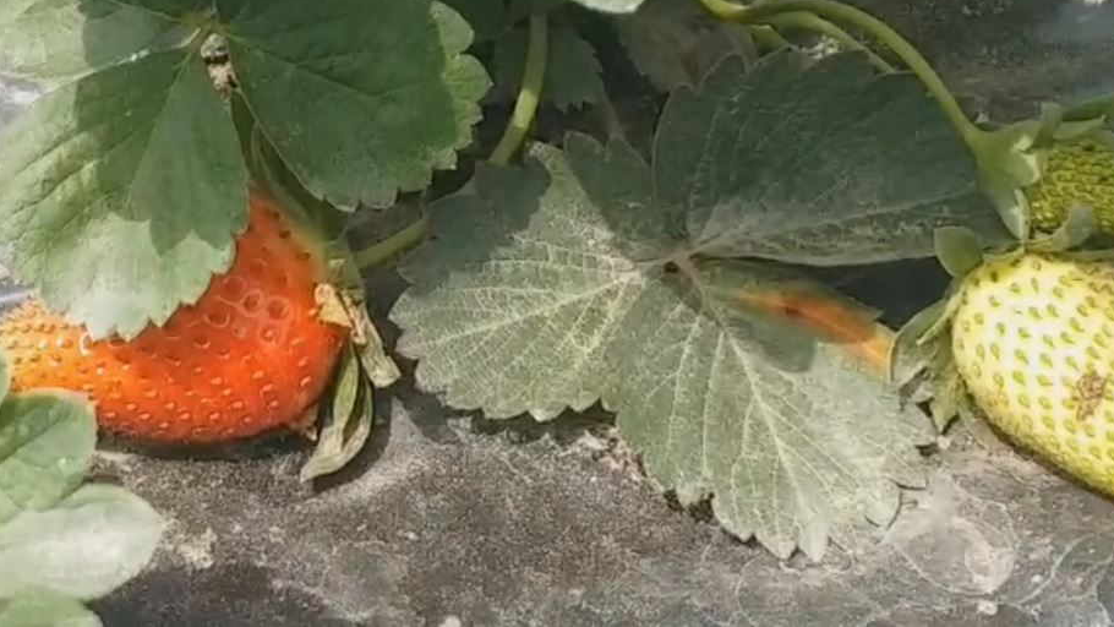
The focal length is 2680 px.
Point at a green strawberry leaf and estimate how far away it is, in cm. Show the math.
Location: (659, 350)
Edge pixels: (432, 223), (917, 481)
Apparent size = sqrt((917 - 432)^2 + (481 - 223)^2) = 549 px
True size ≈ 7.2 cm
Depth = focal length * true size / apparent size = 2680 * 7.2 / 549 = 35.1 cm
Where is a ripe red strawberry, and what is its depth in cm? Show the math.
Location: (200, 348)
Edge pixels: (15, 387), (338, 325)
Apparent size = sqrt((338 - 15)^2 + (387 - 325)^2) = 329 px
True size ≈ 4.3 cm
Depth = focal length * true size / apparent size = 2680 * 4.3 / 329 = 35.0 cm
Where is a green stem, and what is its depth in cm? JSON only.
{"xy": [856, 25], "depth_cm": 37.1}
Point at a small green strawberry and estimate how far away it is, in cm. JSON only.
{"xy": [1086, 377], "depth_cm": 32.9}
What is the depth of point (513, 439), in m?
0.359
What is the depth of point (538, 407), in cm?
34.7
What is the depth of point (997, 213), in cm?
34.0
